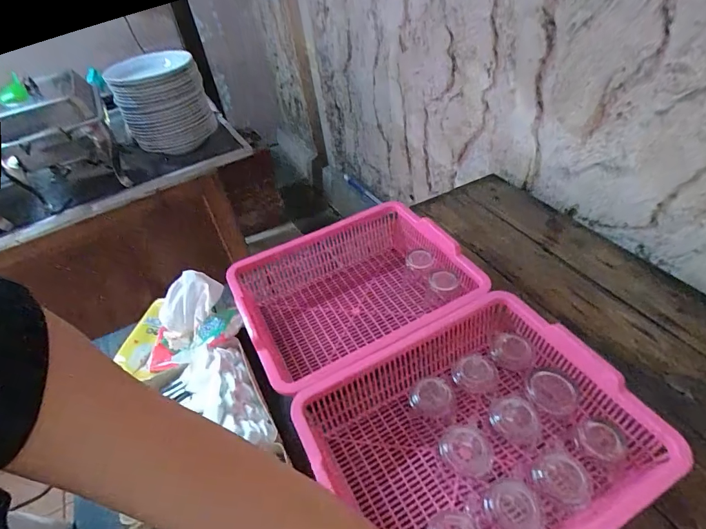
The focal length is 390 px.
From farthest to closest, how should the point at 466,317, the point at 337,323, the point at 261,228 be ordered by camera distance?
the point at 261,228 > the point at 337,323 > the point at 466,317

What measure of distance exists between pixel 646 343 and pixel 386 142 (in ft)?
3.66

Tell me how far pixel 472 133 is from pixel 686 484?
0.94m

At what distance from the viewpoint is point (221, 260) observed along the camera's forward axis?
3.927ft

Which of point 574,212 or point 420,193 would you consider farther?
point 420,193

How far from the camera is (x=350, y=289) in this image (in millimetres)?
796

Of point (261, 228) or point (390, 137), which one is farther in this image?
point (261, 228)

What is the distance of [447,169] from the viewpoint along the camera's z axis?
4.405 ft

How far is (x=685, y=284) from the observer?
77.0 centimetres

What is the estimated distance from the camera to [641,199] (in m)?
0.80

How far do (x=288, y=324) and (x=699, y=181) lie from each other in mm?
777

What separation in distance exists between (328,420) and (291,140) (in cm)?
198.5

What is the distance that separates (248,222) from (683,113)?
61.36 inches

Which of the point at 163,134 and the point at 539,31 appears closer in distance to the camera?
the point at 539,31

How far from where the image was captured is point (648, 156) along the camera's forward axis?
0.75m

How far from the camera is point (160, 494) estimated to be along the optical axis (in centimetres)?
21.1

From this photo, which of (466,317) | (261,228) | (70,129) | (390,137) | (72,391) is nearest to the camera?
(72,391)

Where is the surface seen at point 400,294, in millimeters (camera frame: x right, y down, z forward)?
(96, 61, 790)

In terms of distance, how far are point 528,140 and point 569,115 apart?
0.581 feet

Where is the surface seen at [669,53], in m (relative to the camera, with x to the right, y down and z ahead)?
(0.509, -0.340, 0.629)

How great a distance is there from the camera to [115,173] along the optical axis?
3.287ft

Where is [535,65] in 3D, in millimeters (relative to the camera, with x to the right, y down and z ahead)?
(396, -433, 851)

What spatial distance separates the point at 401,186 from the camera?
1.67 metres
